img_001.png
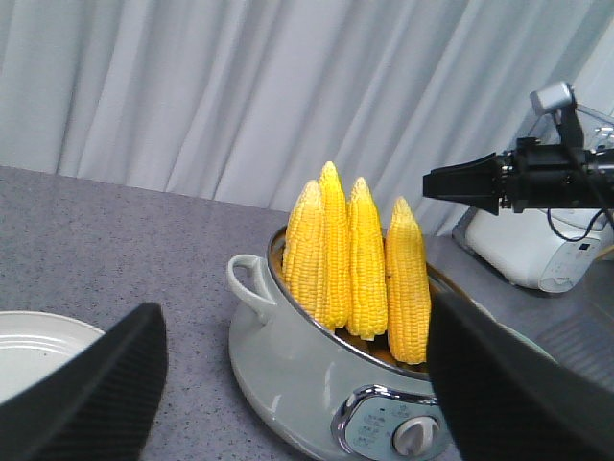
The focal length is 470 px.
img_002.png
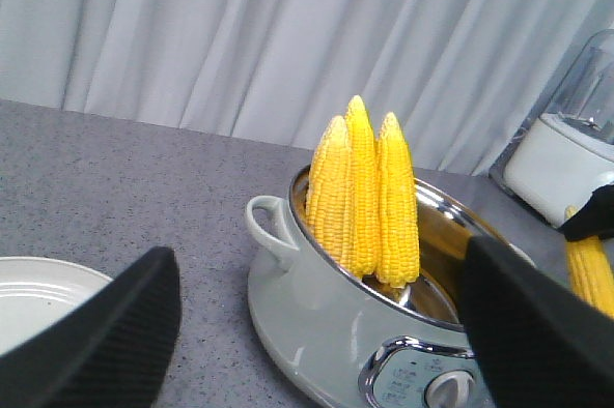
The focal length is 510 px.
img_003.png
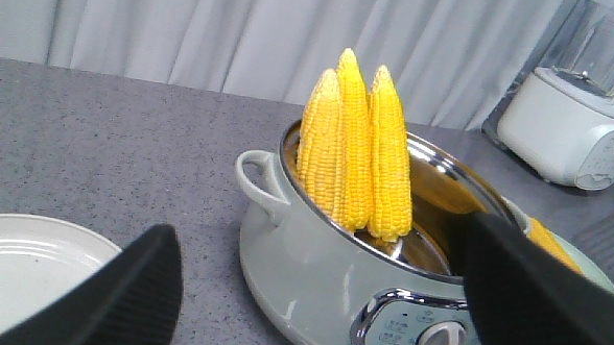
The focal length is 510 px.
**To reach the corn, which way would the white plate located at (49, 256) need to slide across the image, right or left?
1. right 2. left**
1. right

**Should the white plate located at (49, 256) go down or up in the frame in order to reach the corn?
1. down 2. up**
2. up

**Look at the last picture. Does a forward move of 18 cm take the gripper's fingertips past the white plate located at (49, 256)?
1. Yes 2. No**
2. No

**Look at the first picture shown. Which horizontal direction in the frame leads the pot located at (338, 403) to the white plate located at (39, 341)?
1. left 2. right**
1. left

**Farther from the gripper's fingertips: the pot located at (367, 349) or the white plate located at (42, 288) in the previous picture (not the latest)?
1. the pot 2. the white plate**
2. the white plate

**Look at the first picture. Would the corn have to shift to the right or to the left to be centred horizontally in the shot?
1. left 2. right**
1. left

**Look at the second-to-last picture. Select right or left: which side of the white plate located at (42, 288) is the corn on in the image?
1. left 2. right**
2. right

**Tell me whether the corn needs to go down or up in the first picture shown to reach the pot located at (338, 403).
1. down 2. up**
1. down

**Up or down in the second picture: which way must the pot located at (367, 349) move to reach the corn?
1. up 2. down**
1. up

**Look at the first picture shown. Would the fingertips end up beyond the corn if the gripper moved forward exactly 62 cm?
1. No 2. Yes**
2. Yes

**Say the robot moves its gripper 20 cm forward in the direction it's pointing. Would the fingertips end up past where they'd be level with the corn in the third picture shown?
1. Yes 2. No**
2. No

